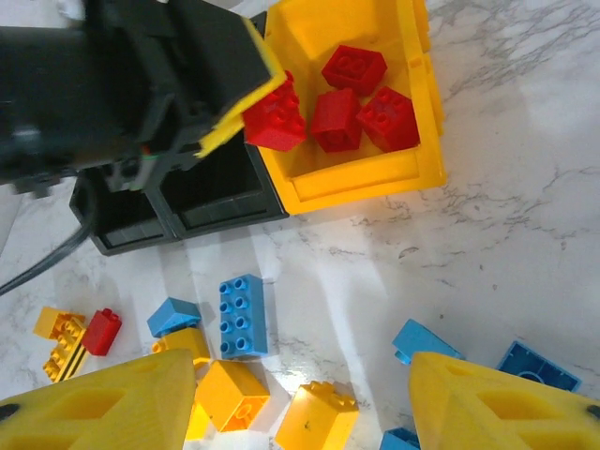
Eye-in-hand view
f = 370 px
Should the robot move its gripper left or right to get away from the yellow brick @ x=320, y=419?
left
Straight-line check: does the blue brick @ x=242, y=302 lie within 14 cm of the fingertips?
no
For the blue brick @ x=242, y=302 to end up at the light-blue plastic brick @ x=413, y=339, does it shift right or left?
right
